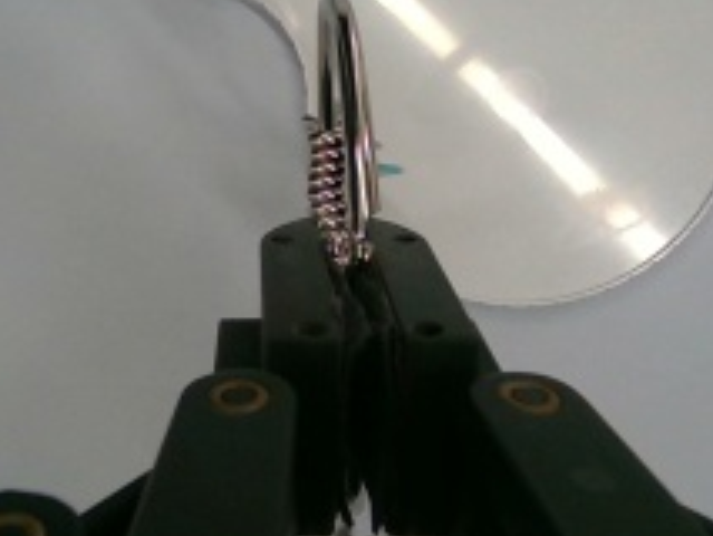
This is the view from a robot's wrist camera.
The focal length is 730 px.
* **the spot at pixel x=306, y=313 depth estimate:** 0.09 metres.
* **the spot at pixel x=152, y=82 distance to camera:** 0.31 metres.
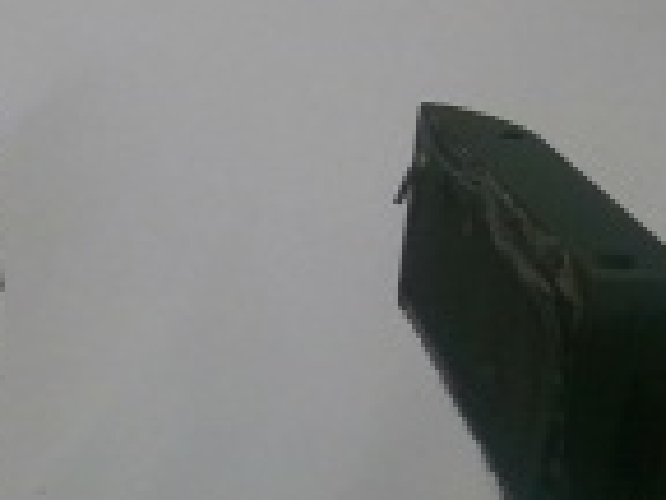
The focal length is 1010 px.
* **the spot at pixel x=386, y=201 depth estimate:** 0.22 metres.
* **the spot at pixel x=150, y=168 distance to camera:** 0.20 metres.
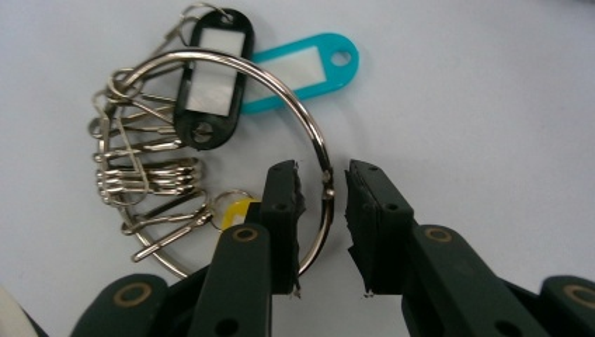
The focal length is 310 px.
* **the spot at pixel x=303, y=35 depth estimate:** 0.11 metres.
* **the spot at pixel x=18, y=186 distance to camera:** 0.13 metres.
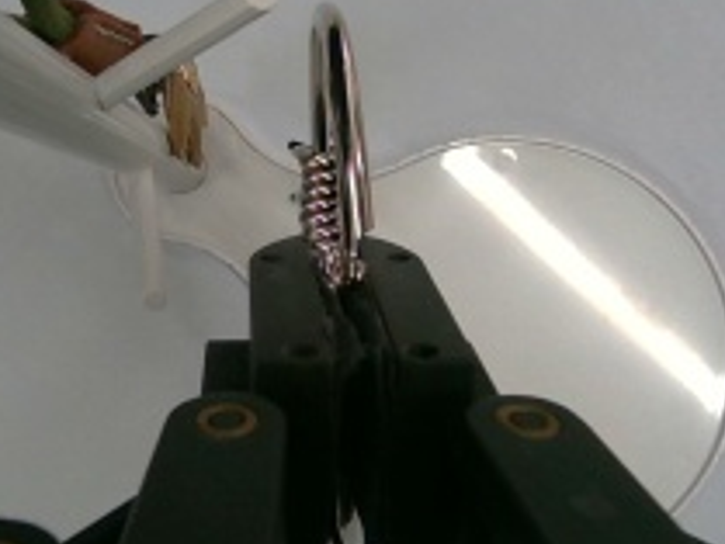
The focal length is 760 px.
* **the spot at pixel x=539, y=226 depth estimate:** 0.29 metres.
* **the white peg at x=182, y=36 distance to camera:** 0.15 metres.
